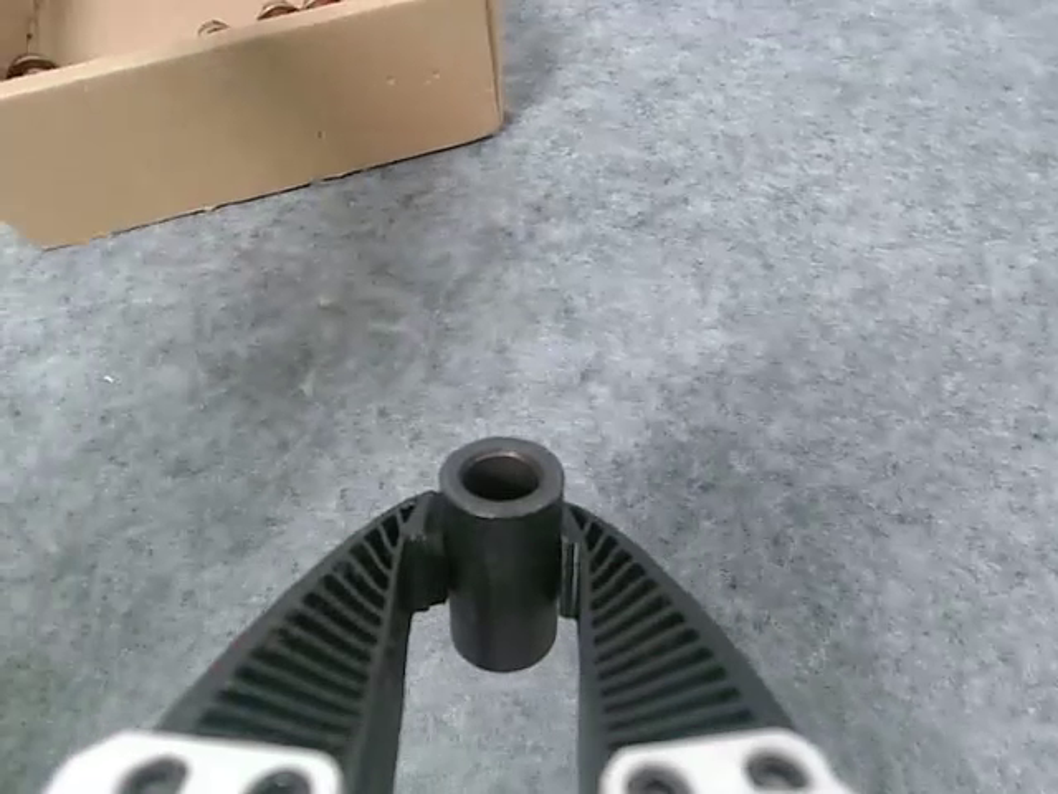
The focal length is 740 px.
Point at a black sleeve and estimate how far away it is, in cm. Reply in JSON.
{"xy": [501, 556], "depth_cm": 11.5}
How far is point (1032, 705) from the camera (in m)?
0.21
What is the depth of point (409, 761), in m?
0.21
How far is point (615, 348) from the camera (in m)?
0.26
